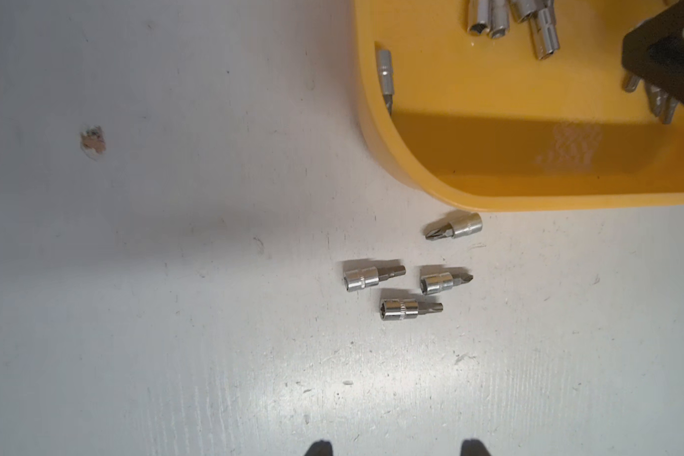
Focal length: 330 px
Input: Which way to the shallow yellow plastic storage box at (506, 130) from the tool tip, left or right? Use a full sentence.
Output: In the photo, the shallow yellow plastic storage box at (506, 130) is found to the right of the gripper.
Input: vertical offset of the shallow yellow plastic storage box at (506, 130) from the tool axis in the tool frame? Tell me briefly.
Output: It's 5.8 cm up.
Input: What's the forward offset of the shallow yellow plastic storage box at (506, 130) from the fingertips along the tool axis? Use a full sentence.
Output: In the gripper's forward direction, the gap from the tips to the shallow yellow plastic storage box at (506, 130) measures 14.5 cm.
